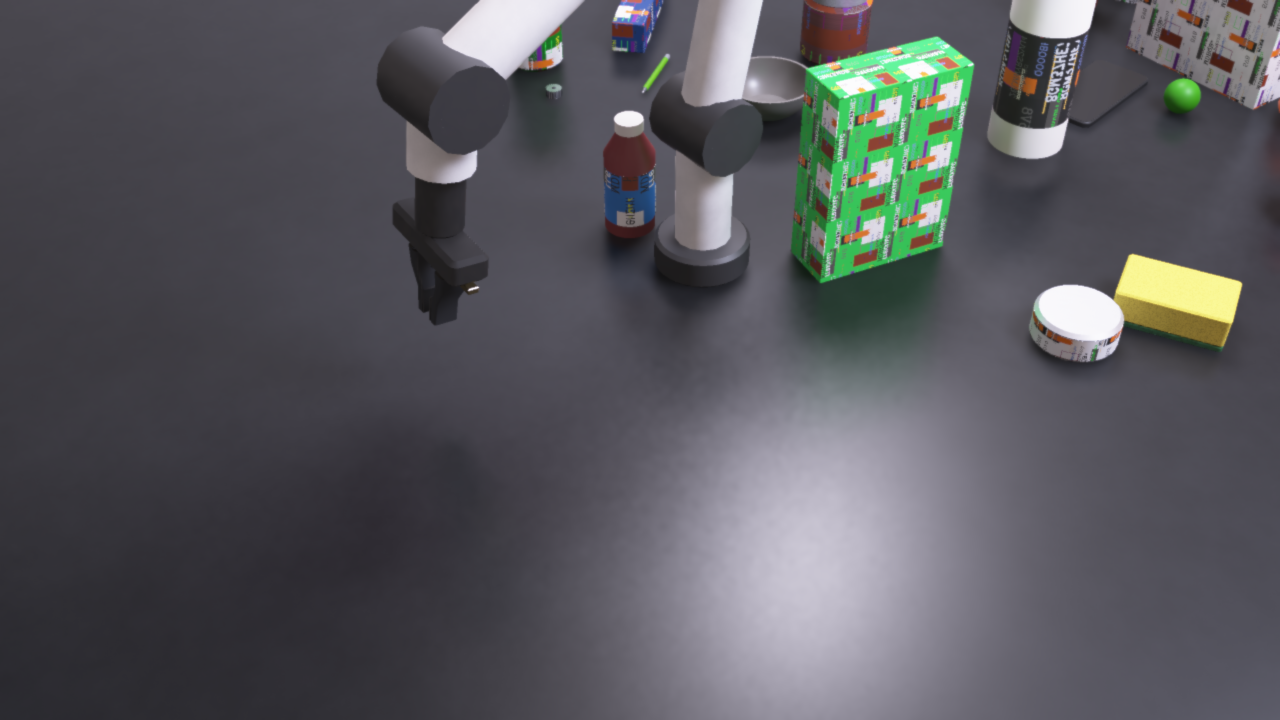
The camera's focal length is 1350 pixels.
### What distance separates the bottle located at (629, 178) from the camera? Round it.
1.4 meters.

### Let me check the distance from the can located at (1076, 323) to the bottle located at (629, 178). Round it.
0.5 meters.

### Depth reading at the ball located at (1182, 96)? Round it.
1.6 meters.

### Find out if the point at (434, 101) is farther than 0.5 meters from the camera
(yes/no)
Yes.

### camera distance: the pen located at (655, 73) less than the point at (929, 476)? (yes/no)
No.

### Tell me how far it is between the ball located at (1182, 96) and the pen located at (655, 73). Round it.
0.6 meters.

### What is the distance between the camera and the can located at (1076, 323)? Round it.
1.3 meters.

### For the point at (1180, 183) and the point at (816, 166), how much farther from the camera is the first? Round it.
0.2 meters.

